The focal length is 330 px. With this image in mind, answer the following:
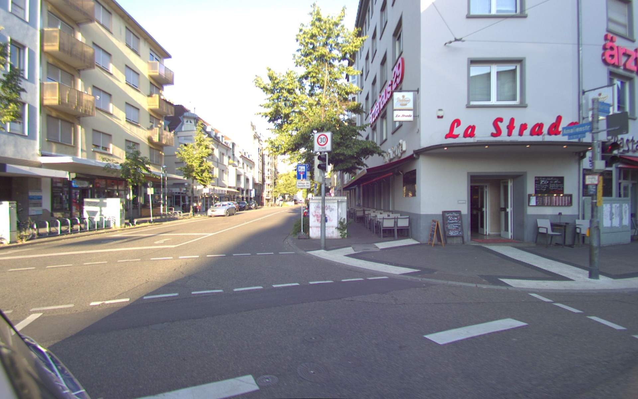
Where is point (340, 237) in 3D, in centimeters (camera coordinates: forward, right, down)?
(1320, 106, 152)

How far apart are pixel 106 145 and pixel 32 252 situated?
16917 mm

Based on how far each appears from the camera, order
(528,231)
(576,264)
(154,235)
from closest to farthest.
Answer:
(576,264) → (528,231) → (154,235)

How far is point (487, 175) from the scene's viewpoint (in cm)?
1157

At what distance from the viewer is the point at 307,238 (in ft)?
43.7

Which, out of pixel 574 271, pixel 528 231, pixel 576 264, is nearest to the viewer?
pixel 574 271

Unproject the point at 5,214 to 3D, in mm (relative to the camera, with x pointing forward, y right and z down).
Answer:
(12094, -11266, 582)

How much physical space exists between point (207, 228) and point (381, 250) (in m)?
11.6

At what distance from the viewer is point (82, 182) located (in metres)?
22.6

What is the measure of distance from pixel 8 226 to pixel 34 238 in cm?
124

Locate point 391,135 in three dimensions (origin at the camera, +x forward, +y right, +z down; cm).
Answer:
(1673, 392, -310)

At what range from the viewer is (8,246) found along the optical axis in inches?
475

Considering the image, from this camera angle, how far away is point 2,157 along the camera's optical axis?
1684 centimetres

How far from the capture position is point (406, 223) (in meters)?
12.7

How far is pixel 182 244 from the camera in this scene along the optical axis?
12120 mm

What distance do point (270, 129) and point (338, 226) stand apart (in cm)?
634

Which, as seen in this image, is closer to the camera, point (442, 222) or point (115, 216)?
point (442, 222)

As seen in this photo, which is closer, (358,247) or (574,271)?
(574,271)

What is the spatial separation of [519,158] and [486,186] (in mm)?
2412

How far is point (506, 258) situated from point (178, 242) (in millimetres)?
10915

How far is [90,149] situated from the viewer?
2334 centimetres

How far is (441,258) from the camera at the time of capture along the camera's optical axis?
360 inches

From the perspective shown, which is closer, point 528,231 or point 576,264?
point 576,264
